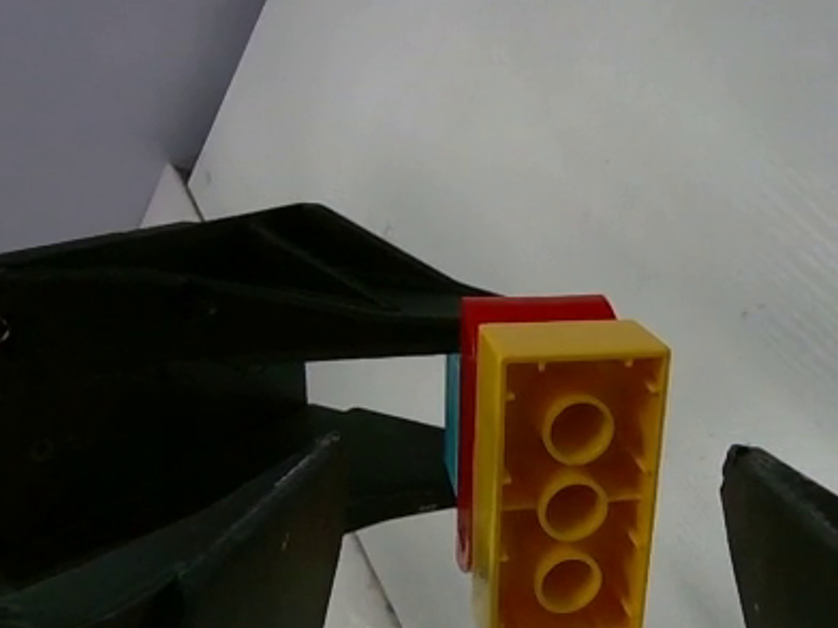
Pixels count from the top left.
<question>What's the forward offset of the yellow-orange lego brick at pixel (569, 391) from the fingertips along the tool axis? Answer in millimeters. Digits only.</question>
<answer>10</answer>
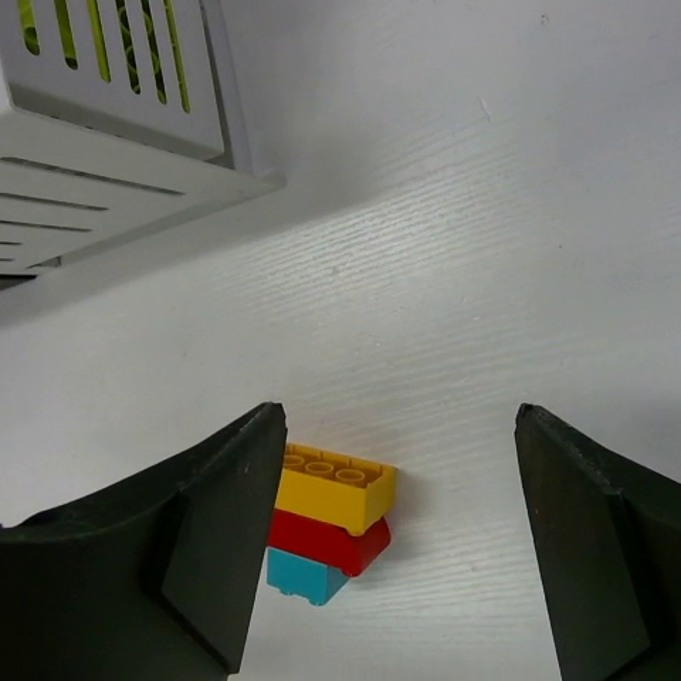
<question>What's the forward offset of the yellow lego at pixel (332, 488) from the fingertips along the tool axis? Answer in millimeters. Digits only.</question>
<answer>24</answer>
